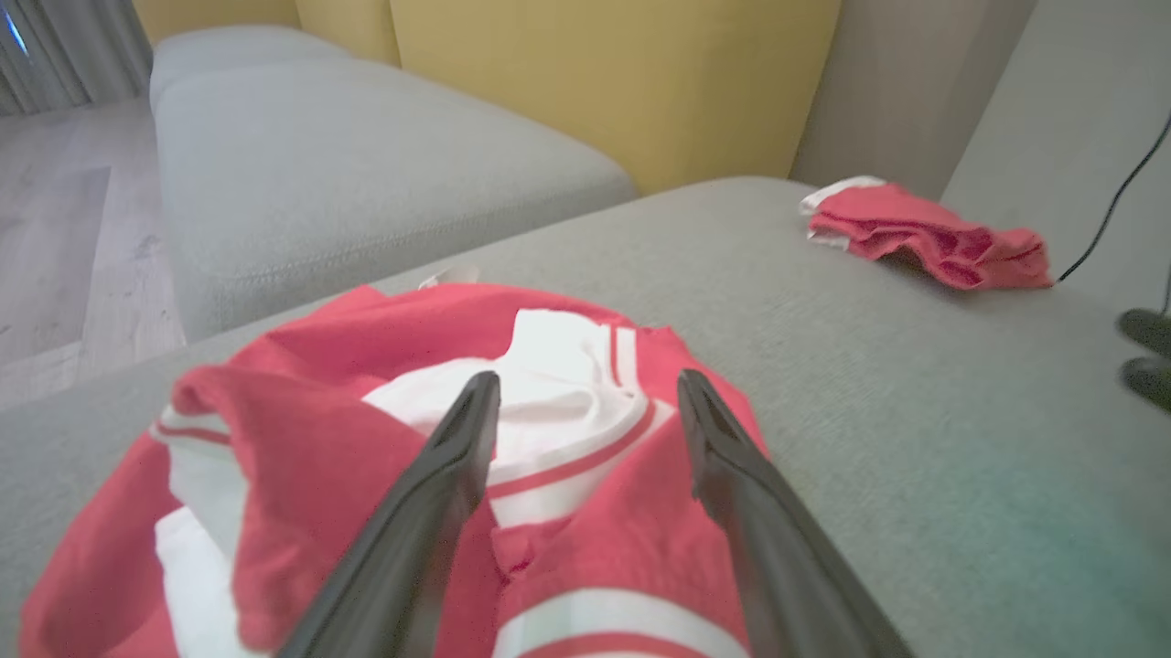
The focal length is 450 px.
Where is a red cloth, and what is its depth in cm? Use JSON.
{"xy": [973, 257], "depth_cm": 30.6}
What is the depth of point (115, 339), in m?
0.793
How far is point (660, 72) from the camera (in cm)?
58.9
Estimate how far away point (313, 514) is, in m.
0.083
